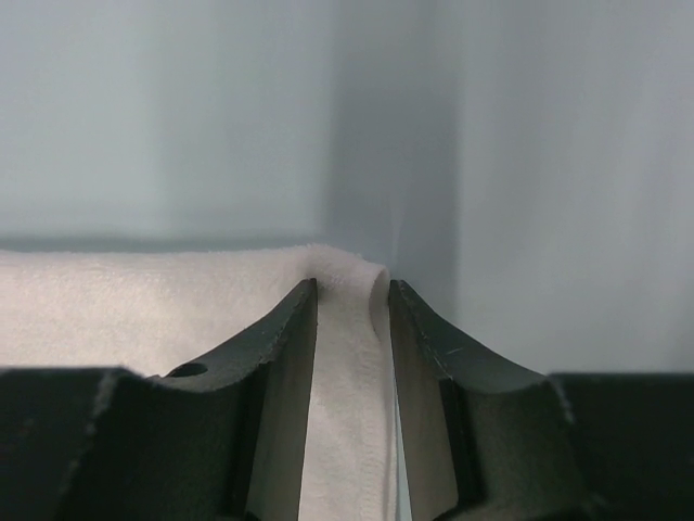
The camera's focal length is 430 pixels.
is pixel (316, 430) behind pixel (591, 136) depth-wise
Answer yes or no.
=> Yes
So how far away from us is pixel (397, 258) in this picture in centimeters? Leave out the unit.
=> 15.0
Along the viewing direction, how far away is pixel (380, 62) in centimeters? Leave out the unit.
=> 13.8
